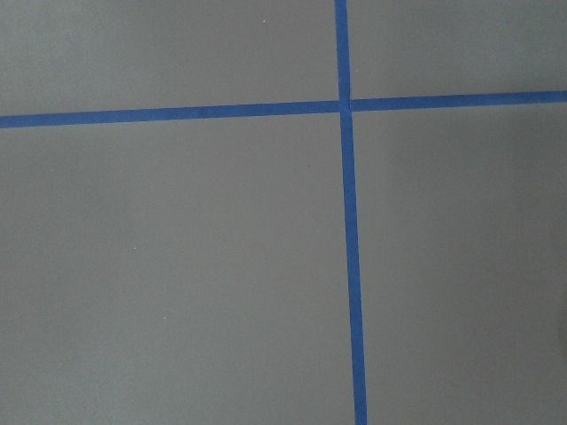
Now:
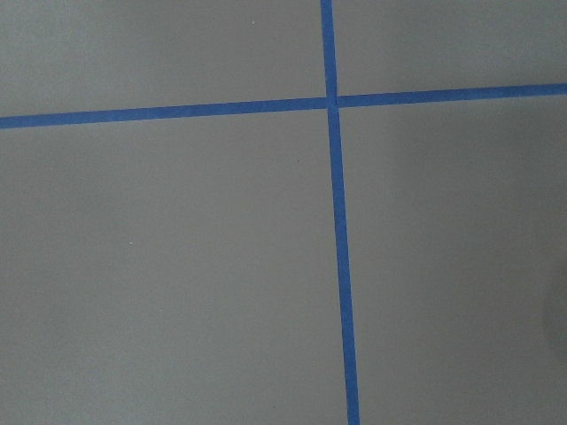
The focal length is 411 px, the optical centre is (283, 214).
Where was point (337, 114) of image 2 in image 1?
[349, 118]
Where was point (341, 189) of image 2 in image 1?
[352, 195]
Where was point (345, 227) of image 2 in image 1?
[355, 234]
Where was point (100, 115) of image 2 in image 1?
[104, 115]
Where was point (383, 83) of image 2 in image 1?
[396, 87]
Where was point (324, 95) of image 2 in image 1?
[337, 98]
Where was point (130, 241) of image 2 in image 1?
[134, 246]
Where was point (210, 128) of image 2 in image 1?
[218, 131]
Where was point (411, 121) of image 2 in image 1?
[425, 127]
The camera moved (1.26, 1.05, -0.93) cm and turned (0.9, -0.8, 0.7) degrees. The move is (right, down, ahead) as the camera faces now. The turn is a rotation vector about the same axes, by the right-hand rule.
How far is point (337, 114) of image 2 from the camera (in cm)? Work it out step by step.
Same point in image 1: (349, 118)
Lens distortion: small
With the camera's turn undone = (349, 118) rotated by (-0.9, 0.8, -0.7) degrees = (354, 124)
Parallax in x = 354 - 337 = 17 px
Pixels from centre = 354 - 283 = 71 px
Depth = (focal length * move right - pixels from centre * move ahead) / parallax = (411 * 1.26 - 71 * (-0.93)) / 17 = (517.86 - (-66.03)) / 17 = 583.89 / 17 = 34.3 cm
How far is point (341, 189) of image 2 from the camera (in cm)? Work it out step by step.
Same point in image 1: (352, 195)
Lens distortion: small
With the camera's turn undone = (352, 195) rotated by (-0.9, 0.8, -0.7) degrees = (358, 201)
Parallax in x = 358 - 341 = 17 px
Pixels from centre = 358 - 283 = 75 px
Depth = (focal length * move right - pixels from centre * move ahead) / parallax = (411 * 1.26 - 75 * (-0.93)) / 17 = (517.86 - (-69.75)) / 17 = 587.61 / 17 = 34.6 cm
